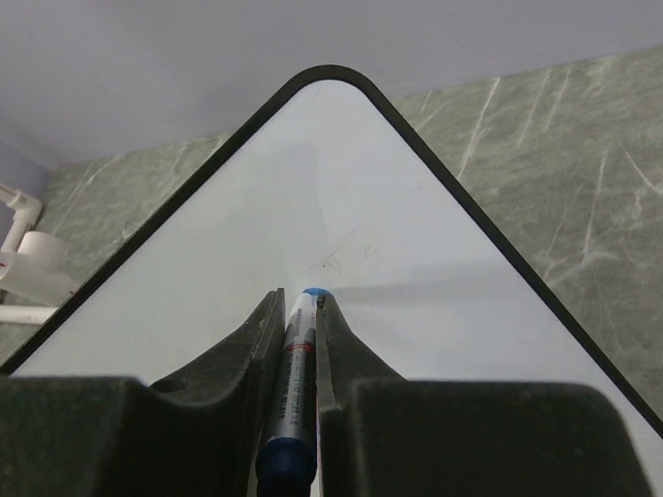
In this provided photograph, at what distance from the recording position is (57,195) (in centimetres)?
77.0

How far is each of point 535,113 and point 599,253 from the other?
148 mm

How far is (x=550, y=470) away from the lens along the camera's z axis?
3.1cm

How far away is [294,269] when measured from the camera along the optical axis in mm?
196

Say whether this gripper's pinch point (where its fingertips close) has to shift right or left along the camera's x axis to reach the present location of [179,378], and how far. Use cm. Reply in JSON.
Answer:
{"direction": "left", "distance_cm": 1.7}

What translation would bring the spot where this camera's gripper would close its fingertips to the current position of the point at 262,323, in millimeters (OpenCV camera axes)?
(-8, 1, -35)

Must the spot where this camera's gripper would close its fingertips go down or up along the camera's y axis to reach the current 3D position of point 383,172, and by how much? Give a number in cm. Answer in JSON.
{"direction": "up", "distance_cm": 5.0}

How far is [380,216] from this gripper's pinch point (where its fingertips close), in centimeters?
6.4

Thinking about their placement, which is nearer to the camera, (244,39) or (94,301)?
(94,301)

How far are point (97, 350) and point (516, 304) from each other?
19.1 centimetres

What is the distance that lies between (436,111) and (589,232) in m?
0.197

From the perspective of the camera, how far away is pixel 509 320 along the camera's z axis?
0.209 m

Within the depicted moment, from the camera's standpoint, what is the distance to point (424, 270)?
20.2 centimetres

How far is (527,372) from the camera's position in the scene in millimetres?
217

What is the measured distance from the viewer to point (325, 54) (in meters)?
0.469

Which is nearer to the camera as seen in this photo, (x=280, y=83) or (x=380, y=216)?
(x=380, y=216)

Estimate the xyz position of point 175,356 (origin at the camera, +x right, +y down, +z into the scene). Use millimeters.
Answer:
(-71, 49, 202)

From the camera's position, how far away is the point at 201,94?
563 millimetres

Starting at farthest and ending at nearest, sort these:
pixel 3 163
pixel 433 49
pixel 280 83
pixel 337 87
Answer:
pixel 3 163, pixel 280 83, pixel 433 49, pixel 337 87

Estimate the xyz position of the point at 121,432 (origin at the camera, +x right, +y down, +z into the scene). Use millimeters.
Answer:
(-16, 14, 34)

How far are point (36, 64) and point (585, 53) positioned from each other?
25.20 inches

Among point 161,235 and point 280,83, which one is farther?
point 280,83

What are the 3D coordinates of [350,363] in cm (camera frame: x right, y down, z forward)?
(0.4, 2.3, 8.9)

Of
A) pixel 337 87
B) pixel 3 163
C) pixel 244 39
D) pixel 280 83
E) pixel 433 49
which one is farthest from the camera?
pixel 3 163

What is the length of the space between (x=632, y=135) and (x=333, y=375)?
0.388 m

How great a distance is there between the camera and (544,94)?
417 mm

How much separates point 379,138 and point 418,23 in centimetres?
28.5
